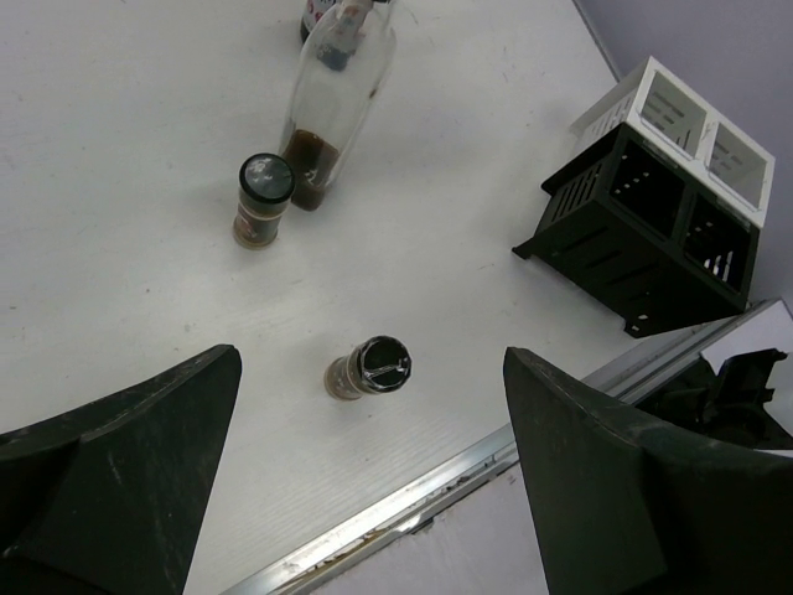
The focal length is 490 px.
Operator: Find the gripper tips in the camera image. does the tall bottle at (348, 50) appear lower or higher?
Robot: higher
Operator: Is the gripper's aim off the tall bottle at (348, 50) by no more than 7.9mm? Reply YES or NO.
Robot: NO
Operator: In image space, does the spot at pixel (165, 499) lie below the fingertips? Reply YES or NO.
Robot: YES
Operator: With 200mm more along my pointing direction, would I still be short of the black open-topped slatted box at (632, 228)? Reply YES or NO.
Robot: YES
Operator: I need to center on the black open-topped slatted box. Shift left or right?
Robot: right
